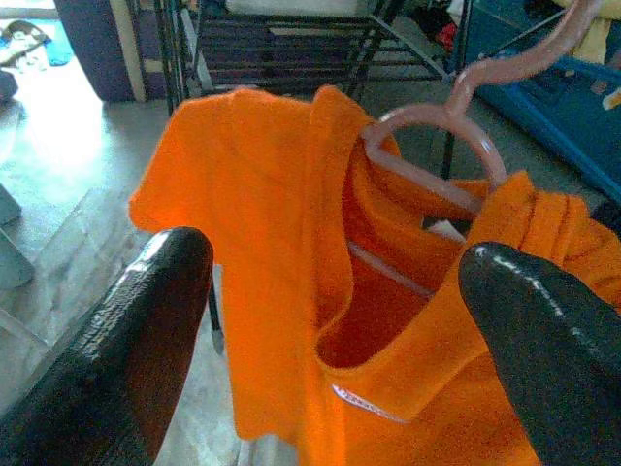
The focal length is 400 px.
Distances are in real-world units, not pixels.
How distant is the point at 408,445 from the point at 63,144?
1.28 meters

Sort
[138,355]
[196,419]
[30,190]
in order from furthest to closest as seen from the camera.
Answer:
[30,190], [196,419], [138,355]

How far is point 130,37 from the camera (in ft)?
3.77

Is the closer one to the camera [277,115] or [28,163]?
[277,115]

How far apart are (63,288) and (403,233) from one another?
2.919 ft

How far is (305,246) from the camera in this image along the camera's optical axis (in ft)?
0.65

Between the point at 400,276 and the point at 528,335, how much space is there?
129 millimetres

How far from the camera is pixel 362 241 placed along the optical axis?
8.25 inches

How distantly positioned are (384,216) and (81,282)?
0.87m

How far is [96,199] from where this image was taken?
1.02 metres

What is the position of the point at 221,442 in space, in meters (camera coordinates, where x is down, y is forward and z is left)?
(0.364, 0.677, 0.158)

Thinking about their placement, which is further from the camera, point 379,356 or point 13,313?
point 13,313

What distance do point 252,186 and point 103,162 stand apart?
3.543ft

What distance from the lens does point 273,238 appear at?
0.729 ft

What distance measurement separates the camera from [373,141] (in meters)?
0.19

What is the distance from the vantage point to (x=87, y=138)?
117.8cm

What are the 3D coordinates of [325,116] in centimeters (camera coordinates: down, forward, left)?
(-5.4, 18.6, -0.6)

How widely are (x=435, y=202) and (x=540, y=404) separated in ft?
0.41

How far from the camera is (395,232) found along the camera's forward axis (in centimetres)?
19.6

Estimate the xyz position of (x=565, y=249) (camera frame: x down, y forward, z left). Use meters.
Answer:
(0.006, 0.138, -0.089)

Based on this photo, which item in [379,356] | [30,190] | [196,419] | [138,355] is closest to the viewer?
[138,355]

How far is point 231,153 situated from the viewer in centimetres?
21.9

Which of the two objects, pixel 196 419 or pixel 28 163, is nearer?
pixel 196 419
